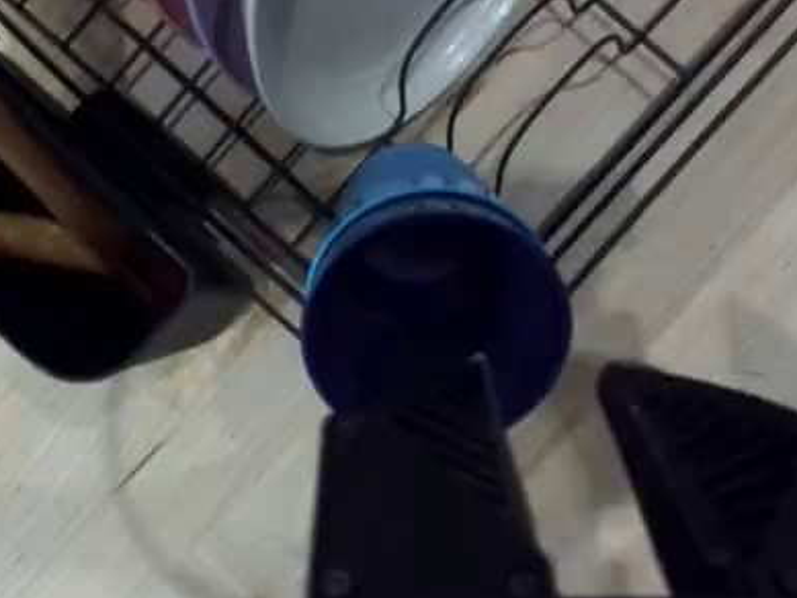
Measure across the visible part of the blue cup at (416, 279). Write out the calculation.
Actual size: about 7.5 cm
Edge pixels: (310, 269), (569, 294)
Size in the image = sqrt((569 - 310)^2 + (294 - 269)^2) = 260 px
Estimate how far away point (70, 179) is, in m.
0.23
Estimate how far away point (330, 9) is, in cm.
26.9
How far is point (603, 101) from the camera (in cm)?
34.0
